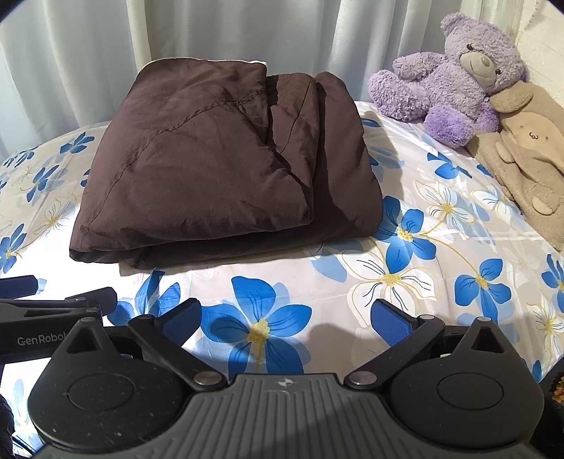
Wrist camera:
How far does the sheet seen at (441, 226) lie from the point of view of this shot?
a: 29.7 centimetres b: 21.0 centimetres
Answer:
a
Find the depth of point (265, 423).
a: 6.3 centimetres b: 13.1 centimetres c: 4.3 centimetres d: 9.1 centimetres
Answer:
c
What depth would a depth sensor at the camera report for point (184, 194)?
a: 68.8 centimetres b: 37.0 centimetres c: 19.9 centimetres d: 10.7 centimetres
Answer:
c
